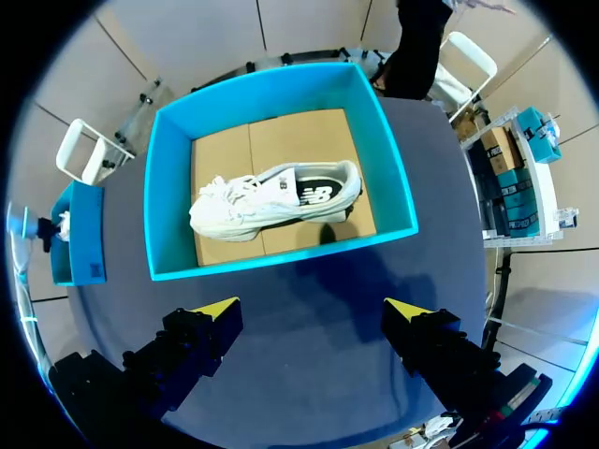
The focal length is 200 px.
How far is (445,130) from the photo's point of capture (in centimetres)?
39.2

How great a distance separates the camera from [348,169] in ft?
0.809

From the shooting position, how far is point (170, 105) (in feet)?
0.750

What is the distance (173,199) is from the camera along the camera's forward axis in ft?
0.948

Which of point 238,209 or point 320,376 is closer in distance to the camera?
point 238,209

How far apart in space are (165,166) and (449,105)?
2.115 metres

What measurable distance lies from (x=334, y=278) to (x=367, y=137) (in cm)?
25.9

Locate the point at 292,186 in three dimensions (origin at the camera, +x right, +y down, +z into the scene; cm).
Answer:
(-2.6, -5.5, 24.4)

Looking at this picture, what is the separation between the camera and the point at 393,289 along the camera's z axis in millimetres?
356

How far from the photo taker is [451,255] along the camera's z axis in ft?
1.199

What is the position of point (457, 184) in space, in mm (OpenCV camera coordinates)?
(354, -111, 380)

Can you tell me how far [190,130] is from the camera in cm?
32.1

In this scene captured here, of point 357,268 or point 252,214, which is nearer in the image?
point 252,214

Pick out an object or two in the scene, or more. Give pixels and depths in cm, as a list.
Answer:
- white sneaker [271, 202]: 25.0 cm

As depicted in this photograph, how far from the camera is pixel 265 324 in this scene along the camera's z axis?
343 mm

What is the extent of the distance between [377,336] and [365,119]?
0.413 meters

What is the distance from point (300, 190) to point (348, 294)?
208mm
